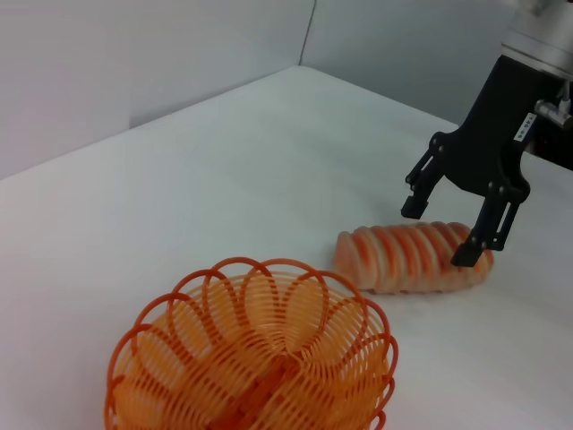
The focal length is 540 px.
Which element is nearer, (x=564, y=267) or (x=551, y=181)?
(x=564, y=267)

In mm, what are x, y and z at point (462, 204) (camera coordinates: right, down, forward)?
(188, -13, 566)

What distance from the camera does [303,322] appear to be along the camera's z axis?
0.337 meters

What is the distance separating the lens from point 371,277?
0.387 metres

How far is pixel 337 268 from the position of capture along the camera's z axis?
1.349 feet

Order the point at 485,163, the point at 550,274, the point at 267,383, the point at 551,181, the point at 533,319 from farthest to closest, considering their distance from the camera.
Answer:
the point at 551,181 → the point at 550,274 → the point at 533,319 → the point at 485,163 → the point at 267,383

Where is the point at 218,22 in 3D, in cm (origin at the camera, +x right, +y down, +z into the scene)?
(-6.6, -20.8, 58.7)

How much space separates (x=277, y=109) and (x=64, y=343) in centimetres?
42.4

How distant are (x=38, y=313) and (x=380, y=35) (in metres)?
0.626

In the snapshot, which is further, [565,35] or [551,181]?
[551,181]

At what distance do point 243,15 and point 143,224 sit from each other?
319 millimetres

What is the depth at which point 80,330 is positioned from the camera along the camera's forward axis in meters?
0.322

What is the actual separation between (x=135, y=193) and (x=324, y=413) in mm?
248

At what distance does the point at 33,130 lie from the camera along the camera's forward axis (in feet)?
1.412

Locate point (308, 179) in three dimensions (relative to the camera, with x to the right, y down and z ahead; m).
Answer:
(0.028, -0.037, 0.536)

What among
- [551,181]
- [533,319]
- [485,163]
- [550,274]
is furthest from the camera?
[551,181]

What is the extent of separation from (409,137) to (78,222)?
43.2cm

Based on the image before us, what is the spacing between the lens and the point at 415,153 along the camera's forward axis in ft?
2.122

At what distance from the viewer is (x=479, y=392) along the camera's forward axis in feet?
1.158

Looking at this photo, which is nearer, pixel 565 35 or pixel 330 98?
pixel 565 35

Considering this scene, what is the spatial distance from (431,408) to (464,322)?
0.317 ft

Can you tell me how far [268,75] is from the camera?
2.484ft

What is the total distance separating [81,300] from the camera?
1.119 ft
